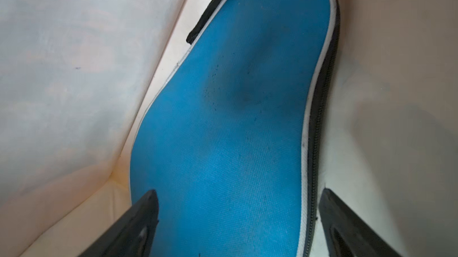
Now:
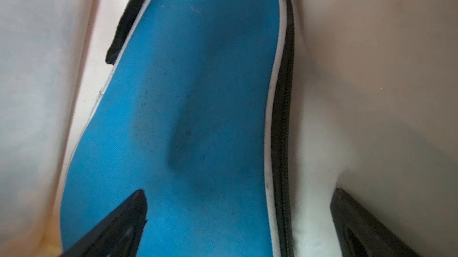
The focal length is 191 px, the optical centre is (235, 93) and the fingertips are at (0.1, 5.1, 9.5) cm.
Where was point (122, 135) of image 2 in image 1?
[193, 96]
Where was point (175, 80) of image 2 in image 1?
[242, 58]
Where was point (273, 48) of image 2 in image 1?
[321, 42]
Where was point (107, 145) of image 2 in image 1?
[179, 103]
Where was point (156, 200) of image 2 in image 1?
[213, 147]
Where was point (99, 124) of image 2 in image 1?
[175, 86]
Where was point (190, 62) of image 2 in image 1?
[255, 44]
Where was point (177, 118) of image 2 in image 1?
[238, 87]
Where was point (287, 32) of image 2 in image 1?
[334, 31]
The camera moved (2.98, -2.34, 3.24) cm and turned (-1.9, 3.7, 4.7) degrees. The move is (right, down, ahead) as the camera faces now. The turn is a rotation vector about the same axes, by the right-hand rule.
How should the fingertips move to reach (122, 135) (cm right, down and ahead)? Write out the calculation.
Match in image 1: (193, 96)
Lens distortion: small
Corrected for the turn = (193, 96) rotated by (1.9, -3.7, -4.7) degrees = (180, 94)
Shift in x = 180 - 122 = 58 px
Pixels from centre = 180 - 235 = -55 px
Depth = (focal length * move right - pixels from centre * move ahead) / shift = (191 * 2.98 - (-55) * 3.24) / 58 = (569.18 - (-178.2)) / 58 = 747.38 / 58 = 12.9 cm
Right of the camera: about -7.7 cm
Down from the camera: about 2.7 cm
Offset = (right, down, depth) - fingertips = (-7.7, 2.7, 12.9) - (0.1, 5.1, 9.5) = (-7.8, -2.4, 3.4) cm
Between the fingers? no
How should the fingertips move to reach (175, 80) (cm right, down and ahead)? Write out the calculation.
Match in image 1: (242, 58)
Lens distortion: small
Corrected for the turn = (242, 58) rotated by (1.9, -3.7, -4.7) degrees = (227, 51)
Shift in x = 227 - 175 = 52 px
Pixels from centre = 227 - 235 = -8 px
Depth = (focal length * move right - pixels from centre * move ahead) / shift = (191 * 2.98 - (-8) * 3.24) / 52 = (569.18 - (-25.92)) / 52 = 595.1 / 52 = 11.4 cm
Right of the camera = (x - centre x) * depth / focal length = (175 - 235) * 11.4 / 191 = -3.6 cm
Down from the camera = (y - centre y) * depth / focal length = (80 - 93) * 11.4 / 191 = -0.8 cm
Offset = (right, down, depth) - fingertips = (-3.6, -0.8, 11.4) - (0.1, 5.1, 9.5) = (-3.7, -5.9, 1.9) cm
Between the fingers? no
